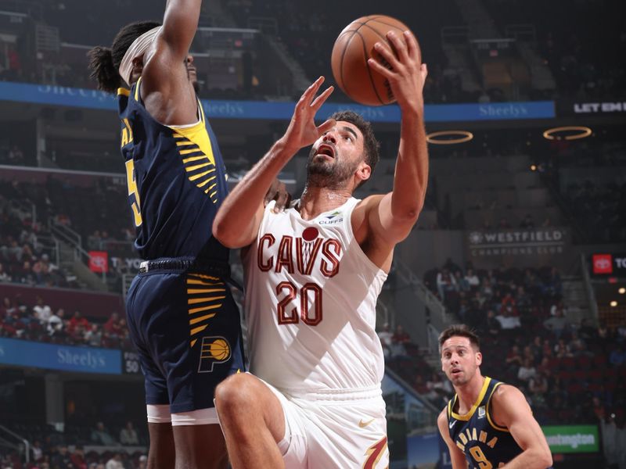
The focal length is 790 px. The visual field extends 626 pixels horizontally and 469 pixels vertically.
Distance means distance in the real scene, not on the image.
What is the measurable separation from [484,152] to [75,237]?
1281 cm

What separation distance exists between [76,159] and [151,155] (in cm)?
2039

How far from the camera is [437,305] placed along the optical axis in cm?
2089

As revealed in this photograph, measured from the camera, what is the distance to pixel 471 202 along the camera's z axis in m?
23.3

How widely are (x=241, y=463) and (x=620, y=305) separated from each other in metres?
20.6

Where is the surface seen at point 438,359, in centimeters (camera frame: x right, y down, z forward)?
(314, 312, 1980)

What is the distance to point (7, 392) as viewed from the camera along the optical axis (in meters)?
18.4

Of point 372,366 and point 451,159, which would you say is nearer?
point 372,366

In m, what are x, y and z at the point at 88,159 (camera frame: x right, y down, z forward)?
(-6.37, -2.12, 22.55)

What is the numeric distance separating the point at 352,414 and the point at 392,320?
1731 centimetres

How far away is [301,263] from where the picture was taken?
3.58m

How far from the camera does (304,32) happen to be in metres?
25.7

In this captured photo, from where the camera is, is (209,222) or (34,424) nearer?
(209,222)

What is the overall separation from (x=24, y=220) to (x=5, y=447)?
605cm

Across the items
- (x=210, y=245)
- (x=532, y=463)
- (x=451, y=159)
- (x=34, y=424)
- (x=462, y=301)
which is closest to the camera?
(x=210, y=245)

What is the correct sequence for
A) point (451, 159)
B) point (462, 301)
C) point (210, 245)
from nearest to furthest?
point (210, 245) < point (462, 301) < point (451, 159)

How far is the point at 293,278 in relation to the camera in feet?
11.7

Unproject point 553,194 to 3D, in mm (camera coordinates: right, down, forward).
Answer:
(7163, -1200, 23609)

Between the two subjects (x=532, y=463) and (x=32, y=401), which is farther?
(x=32, y=401)

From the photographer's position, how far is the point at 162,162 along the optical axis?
3371 mm

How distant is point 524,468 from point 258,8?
2264 centimetres

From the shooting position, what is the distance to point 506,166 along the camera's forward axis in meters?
24.2

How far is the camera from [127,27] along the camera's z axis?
3734 mm
